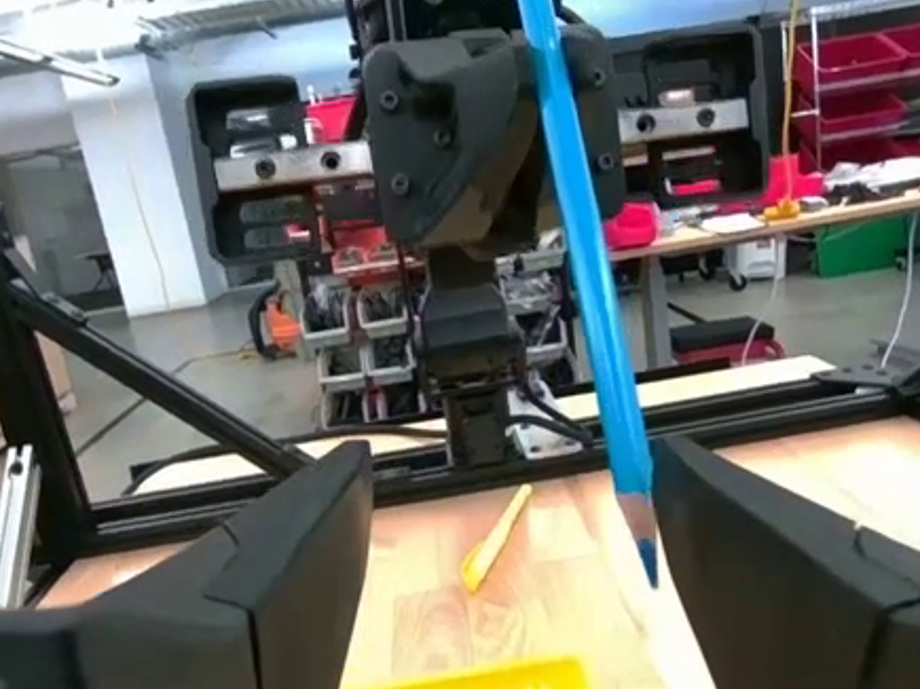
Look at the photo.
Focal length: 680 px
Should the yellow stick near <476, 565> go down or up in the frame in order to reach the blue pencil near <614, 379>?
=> up
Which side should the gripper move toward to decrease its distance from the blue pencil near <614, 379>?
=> right
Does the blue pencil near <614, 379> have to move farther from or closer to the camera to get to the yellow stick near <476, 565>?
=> farther
